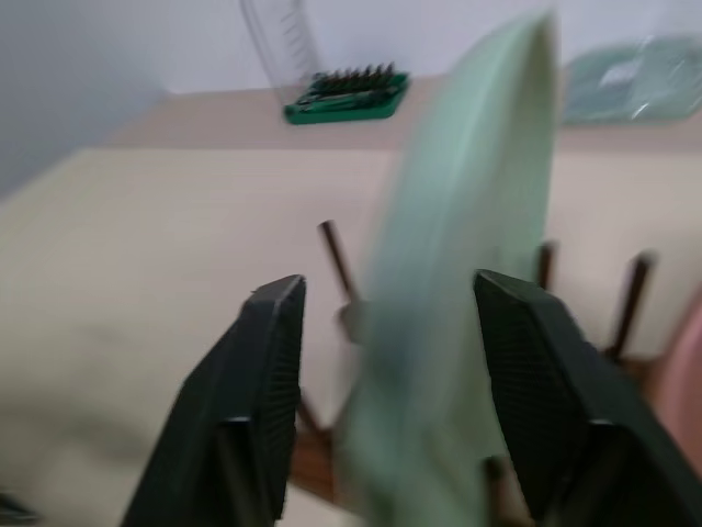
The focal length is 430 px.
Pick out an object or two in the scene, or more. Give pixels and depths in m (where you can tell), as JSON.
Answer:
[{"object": "wooden dish rack", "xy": [340, 270]}, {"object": "pale worktop", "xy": [143, 251]}, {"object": "green bit case", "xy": [344, 94], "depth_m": 0.592}, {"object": "green plate", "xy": [461, 318]}]

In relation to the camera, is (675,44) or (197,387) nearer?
(197,387)

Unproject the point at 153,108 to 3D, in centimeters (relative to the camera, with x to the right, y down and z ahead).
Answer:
(-36.8, -29.3, 82.5)

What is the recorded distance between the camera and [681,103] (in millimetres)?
399

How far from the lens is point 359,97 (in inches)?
22.43

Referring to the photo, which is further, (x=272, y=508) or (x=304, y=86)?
(x=304, y=86)

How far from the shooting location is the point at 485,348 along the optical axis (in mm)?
88

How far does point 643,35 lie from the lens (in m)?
0.476

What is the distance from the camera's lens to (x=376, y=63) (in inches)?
24.96

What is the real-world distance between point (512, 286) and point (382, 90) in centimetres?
53.1

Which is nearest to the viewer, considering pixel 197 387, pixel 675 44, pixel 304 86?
pixel 197 387

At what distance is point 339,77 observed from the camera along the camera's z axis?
0.629 meters

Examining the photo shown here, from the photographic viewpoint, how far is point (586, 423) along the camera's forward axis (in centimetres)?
5.9

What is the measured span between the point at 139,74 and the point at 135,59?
0.027m

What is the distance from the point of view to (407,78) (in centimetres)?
58.9

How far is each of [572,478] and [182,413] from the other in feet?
0.189

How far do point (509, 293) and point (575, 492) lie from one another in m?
0.033

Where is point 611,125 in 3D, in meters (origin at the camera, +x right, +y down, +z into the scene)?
(0.249, -0.128, 0.405)
